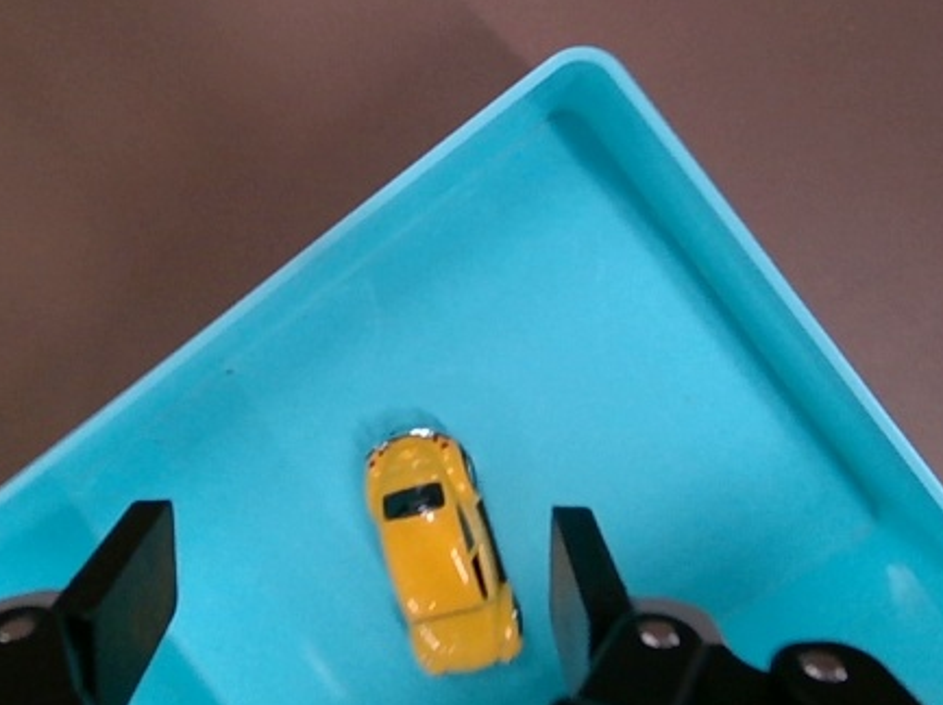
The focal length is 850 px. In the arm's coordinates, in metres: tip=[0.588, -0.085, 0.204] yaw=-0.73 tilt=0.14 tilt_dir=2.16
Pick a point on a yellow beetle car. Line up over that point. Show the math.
Yellow beetle car: pixel (458, 605)
Where the gripper would land: (459, 334)
Offset right in the picture ≈ 0.002 m
Offset up in the picture ≈ -0.103 m
Picture right, in the arm's axes = (cos(yaw), sin(yaw)) = (cos(-0.73), sin(-0.73)) = (0.745, -0.667)
Picture up, in the arm's axes = (-sin(yaw), cos(yaw)) = (0.667, 0.745)
Move = offset right × picture right + offset up × picture up = 0.002 × (0.745, -0.667) + (-0.103) × (0.667, 0.745) = (-0.067, -0.078) m
New position = tip + move = (0.588, -0.085) + (-0.067, -0.078) = (0.521, -0.163) m
Distance to move = √((-0.067)² + (-0.078)²) = 0.103 m
Lined up before moving (within 0.02 m)? 0.103 ≥ 0.02, so no
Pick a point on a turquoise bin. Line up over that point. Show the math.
Turquoise bin: pixel (552, 294)
Where the gripper would land: (459, 334)
Offset right in the picture ≈ 0.039 m
Offset up in the picture ≈ 0.018 m
Picture right, in the arm's axes = (cos(yaw), sin(yaw)) = (cos(-0.73), sin(-0.73)) = (0.745, -0.667)
Picture up, in the arm's axes = (-sin(yaw), cos(yaw)) = (0.667, 0.745)
Move = offset right × picture right + offset up × picture up = 0.039 × (0.745, -0.667) + 0.018 × (0.667, 0.745) = (0.041, -0.013) m
New position = tip + move = (0.588, -0.085) + (0.041, -0.013) = (0.629, -0.098) m
Distance to move = √(0.041² + (-0.013)²) = 0.043 m
Lined up before moving (within 0.02 m)? 0.043 ≥ 0.02, so no
